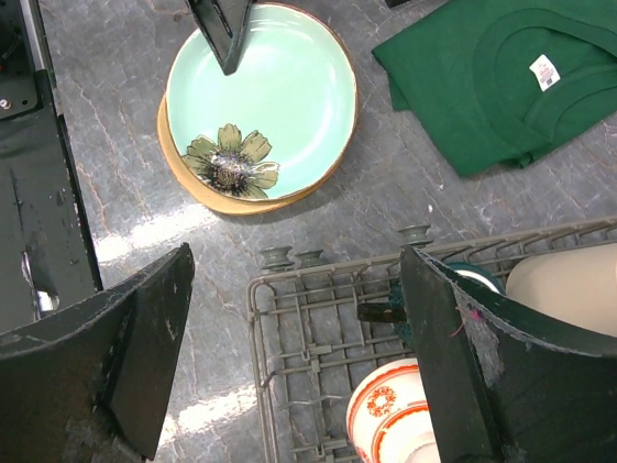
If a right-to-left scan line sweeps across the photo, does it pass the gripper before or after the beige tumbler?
after

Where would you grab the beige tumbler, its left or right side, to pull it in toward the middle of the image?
left

